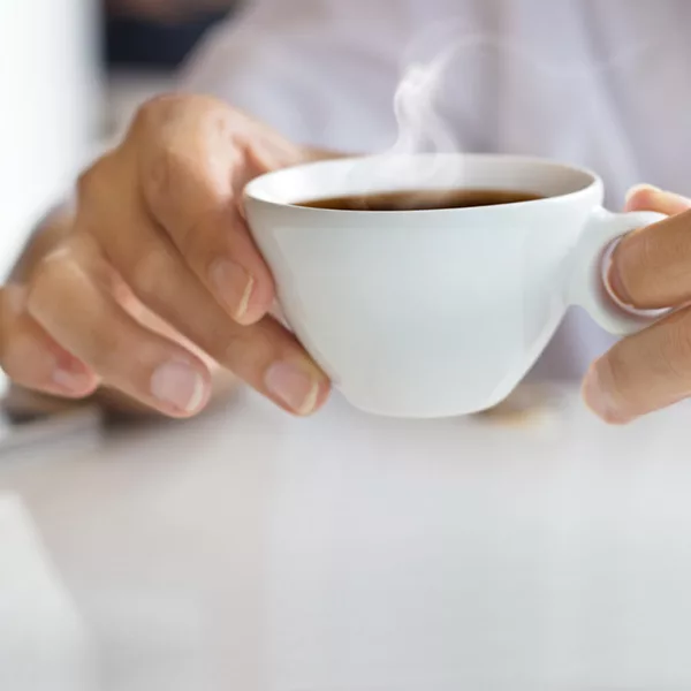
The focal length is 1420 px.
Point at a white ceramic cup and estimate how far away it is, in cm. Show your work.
Location: (435, 275)
Edge pixels: (276, 279), (653, 317)
Apparent size = √((653 − 276)² + (317 − 279)²) = 379 px
Real size ≈ 9.2 cm
Depth = focal length × real size / apparent size = 1420 × 9.2 / 379 = 34.5 cm
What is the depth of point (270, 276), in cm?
36.4
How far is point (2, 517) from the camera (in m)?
0.442
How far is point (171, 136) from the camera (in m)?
0.441
